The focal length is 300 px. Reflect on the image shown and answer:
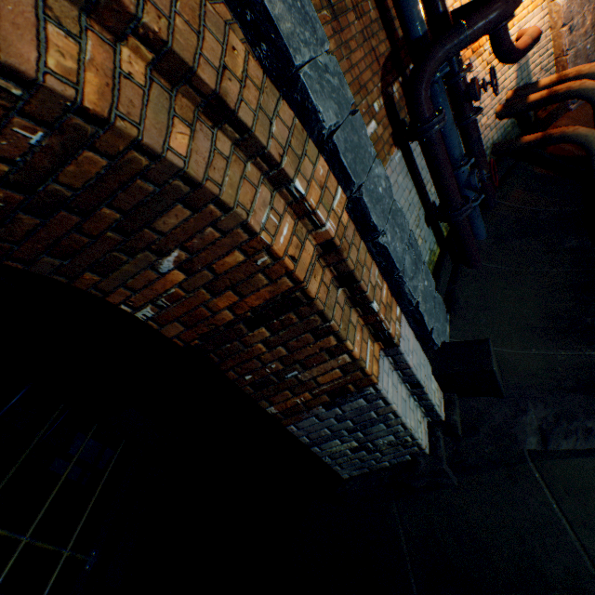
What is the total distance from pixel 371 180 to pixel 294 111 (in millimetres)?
750

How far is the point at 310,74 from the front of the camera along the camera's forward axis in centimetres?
173

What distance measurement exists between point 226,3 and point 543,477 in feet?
12.7

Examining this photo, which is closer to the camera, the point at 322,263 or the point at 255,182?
the point at 255,182

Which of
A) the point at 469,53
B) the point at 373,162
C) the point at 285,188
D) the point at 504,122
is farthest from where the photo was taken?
the point at 504,122

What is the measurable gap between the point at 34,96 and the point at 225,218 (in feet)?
2.14

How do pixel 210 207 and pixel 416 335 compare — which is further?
pixel 416 335

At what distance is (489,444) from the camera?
2.46 m

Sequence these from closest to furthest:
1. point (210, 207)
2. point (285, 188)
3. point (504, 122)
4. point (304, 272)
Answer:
point (210, 207) < point (285, 188) < point (304, 272) < point (504, 122)

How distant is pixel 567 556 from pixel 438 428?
1066mm

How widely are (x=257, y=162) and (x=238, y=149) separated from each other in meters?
0.10

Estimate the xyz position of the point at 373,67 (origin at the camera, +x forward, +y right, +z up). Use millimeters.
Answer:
(2938, 748, 2272)

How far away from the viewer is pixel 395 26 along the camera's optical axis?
126 inches

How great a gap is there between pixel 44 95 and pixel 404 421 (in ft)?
8.56

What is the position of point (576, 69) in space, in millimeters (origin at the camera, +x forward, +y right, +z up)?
(3889, 3652, 2983)

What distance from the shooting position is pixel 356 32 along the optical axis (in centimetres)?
276

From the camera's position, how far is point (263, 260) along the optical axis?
1.45 metres

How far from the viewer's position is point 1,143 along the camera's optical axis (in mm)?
811

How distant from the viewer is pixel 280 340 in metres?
1.83

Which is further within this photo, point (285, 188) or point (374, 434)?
point (374, 434)

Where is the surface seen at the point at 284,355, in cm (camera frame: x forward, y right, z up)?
(191, -9, -37)

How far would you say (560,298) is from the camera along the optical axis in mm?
3189

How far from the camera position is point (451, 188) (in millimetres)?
3246
